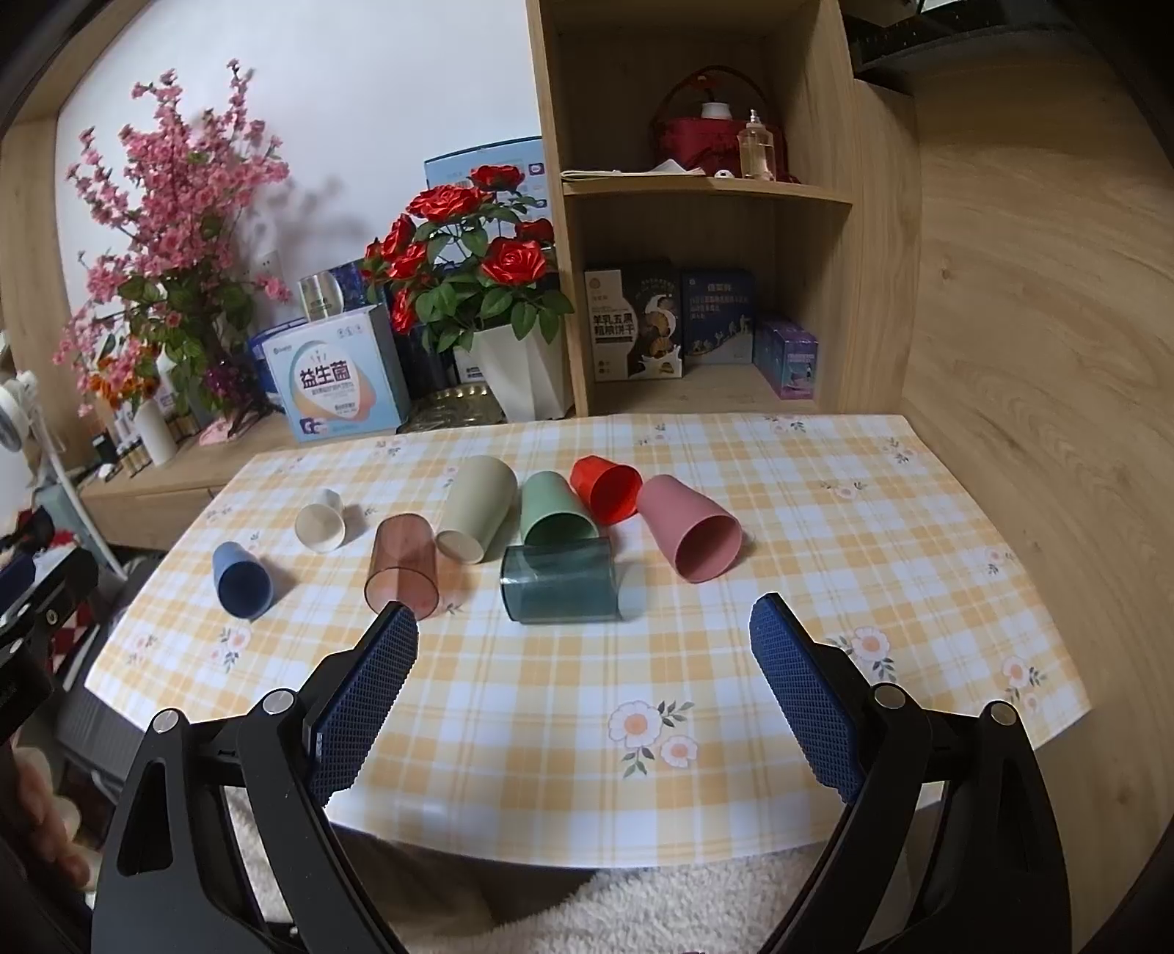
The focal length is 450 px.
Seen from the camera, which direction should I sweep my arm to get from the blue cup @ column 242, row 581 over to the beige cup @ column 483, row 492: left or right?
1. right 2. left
1

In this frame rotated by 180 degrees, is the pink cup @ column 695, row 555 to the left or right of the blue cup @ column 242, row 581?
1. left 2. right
1

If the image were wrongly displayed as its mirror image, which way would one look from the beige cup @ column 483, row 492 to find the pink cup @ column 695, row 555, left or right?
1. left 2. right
1

